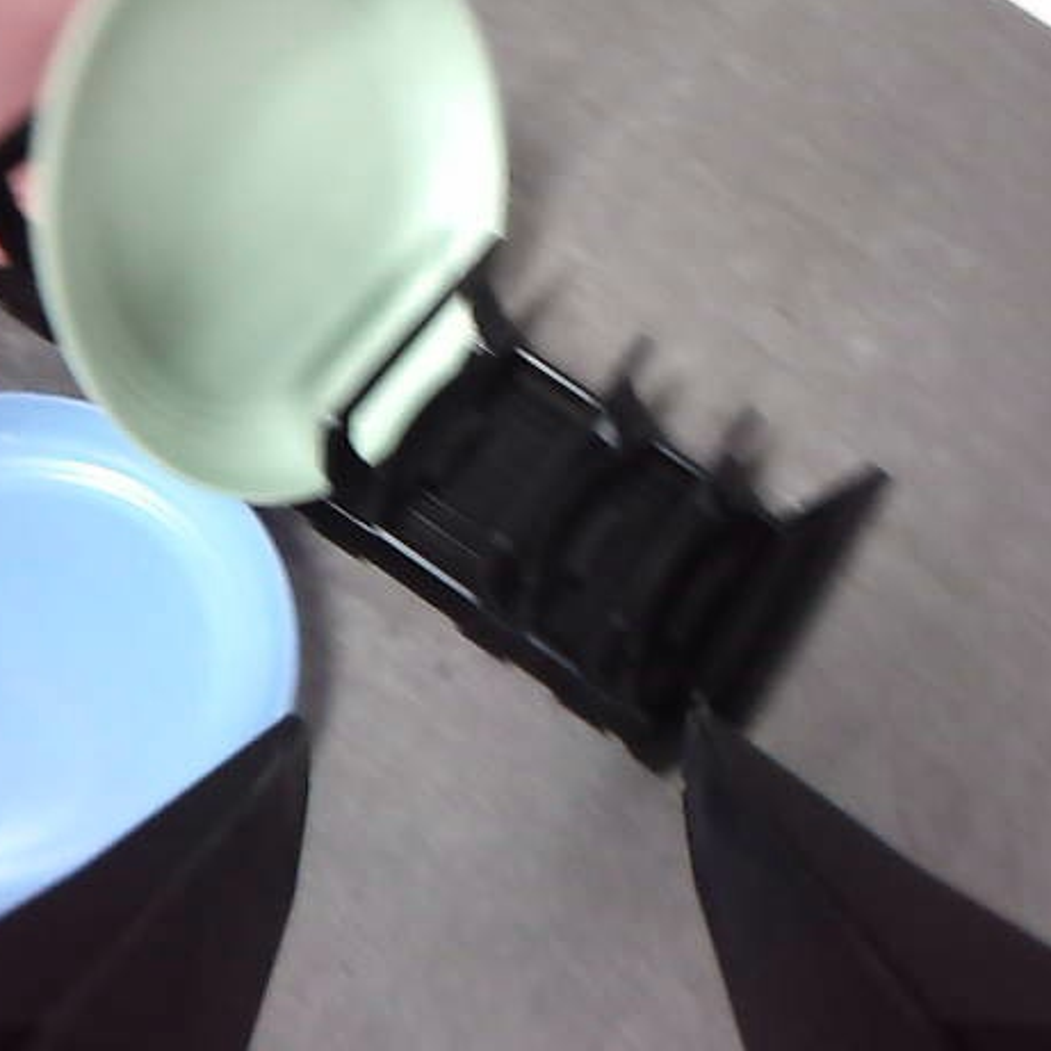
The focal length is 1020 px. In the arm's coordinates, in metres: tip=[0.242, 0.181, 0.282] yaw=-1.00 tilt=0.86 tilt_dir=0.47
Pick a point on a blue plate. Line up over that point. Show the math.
Blue plate: pixel (1, 666)
Where the gripper would land: (394, 940)
Gap right in the picture ≈ -0.144 m
Gap up in the picture ≈ 0.085 m
Picture right, in the arm's axes = (cos(yaw), sin(yaw)) = (cos(-1.00), sin(-1.00)) = (0.540, -0.841)
Picture up, in the arm's axes = (-sin(yaw), cos(yaw)) = (0.841, 0.540)
Move = gap right · picture right + gap up · picture up = -0.144 · (0.540, -0.841) + 0.085 · (0.841, 0.540) = (-0.006, 0.167) m
New position = tip + move = (0.242, 0.181) + (-0.006, 0.167) = (0.236, 0.348) m
Length of the move = √((-0.006)² + 0.167²) = 0.167 m
Lined up to begin with (within 0.02 m)? 0.167 ≥ 0.02, so no
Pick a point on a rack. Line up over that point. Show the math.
Rack: pixel (614, 550)
Where the gripper would land: (394, 940)
Gap right in the picture ≈ 0.079 m
Gap up in the picture ≈ 0.144 m
Picture right, in the arm's axes = (cos(yaw), sin(yaw)) = (cos(-1.00), sin(-1.00)) = (0.540, -0.841)
Picture up, in the arm's axes = (-sin(yaw), cos(yaw)) = (0.841, 0.540)
Move = gap right · picture right + gap up · picture up = 0.079 · (0.540, -0.841) + 0.144 · (0.841, 0.540) = (0.164, 0.011) m
New position = tip + move = (0.242, 0.181) + (0.164, 0.011) = (0.406, 0.192) m
Length of the move = √(0.164² + 0.011²) = 0.164 m
Lined up to begin with (within 0.02 m)? 0.164 ≥ 0.02, so no
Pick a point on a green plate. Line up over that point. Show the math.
Green plate: pixel (274, 185)
Where the gripper would land: (394, 940)
Gap right in the picture ≈ -0.060 m
Gap up in the picture ≈ 0.237 m
Picture right, in the arm's axes = (cos(yaw), sin(yaw)) = (cos(-1.00), sin(-1.00)) = (0.540, -0.841)
Picture up, in the arm's axes = (-sin(yaw), cos(yaw)) = (0.841, 0.540)
Move = gap right · picture right + gap up · picture up = -0.060 · (0.540, -0.841) + 0.237 · (0.841, 0.540) = (0.167, 0.178) m
New position = tip + move = (0.242, 0.181) + (0.167, 0.178) = (0.409, 0.359) m
Length of the move = √(0.167² + 0.178²) = 0.244 m
Lined up to begin with (within 0.02 m)? 0.244 ≥ 0.02, so no
